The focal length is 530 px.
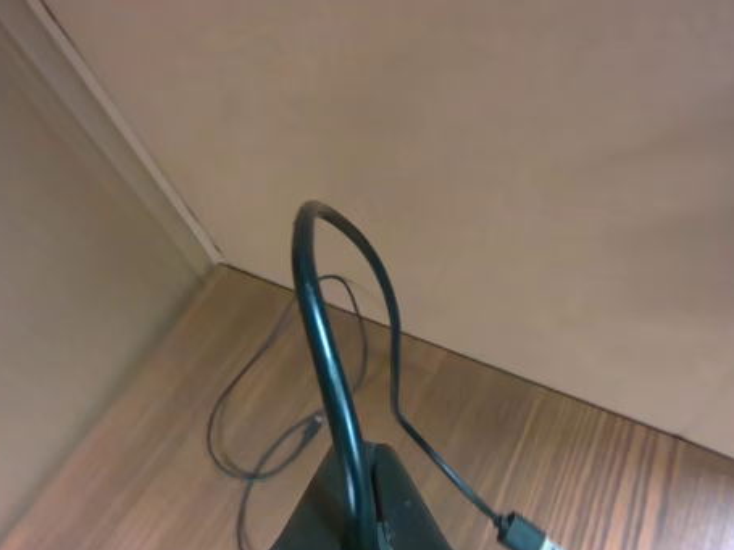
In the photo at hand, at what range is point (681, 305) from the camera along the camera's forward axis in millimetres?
377

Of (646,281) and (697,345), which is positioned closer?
(646,281)

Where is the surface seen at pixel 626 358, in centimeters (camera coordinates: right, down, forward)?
(23.4, 7.6, 47.0)

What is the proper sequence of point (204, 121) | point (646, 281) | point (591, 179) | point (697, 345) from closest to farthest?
point (591, 179) → point (646, 281) → point (697, 345) → point (204, 121)

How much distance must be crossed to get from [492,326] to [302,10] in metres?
0.35

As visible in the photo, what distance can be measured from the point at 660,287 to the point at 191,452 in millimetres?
549

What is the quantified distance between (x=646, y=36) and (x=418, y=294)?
36.5 centimetres

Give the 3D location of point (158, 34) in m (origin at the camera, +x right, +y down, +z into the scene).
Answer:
(-0.171, -0.197, 0.426)

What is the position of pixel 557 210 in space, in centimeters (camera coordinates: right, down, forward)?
(13.1, -4.4, 36.1)

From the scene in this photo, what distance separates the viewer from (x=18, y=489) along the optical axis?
2.114 feet

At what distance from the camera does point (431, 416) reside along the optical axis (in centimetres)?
60.8

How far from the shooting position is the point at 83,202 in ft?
1.99

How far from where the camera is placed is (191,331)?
753 millimetres

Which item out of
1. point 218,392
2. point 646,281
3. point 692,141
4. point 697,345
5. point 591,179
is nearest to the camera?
point 692,141

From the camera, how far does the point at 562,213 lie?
36.3cm

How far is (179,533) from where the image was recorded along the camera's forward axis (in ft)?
1.94

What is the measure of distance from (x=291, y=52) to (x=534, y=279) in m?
0.26

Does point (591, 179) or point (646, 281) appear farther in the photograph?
point (646, 281)

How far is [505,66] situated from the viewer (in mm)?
291

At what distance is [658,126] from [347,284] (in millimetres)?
424

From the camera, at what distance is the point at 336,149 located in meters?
0.43

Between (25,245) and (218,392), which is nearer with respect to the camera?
(25,245)

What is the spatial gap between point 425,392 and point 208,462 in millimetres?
276
